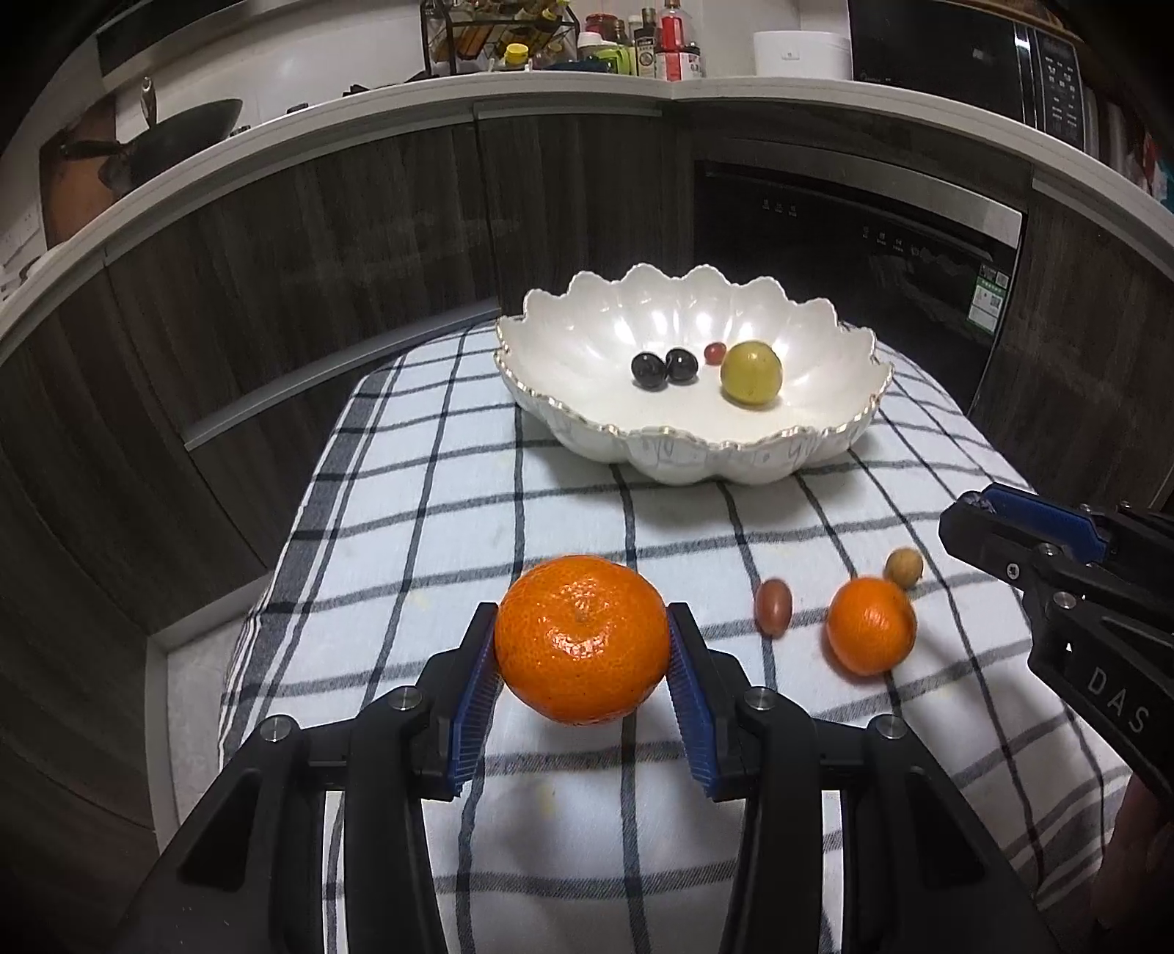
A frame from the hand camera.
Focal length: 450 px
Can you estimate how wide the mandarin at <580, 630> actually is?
roughly 4.2 cm
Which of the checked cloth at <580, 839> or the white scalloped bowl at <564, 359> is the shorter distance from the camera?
the checked cloth
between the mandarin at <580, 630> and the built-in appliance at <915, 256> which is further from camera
the built-in appliance
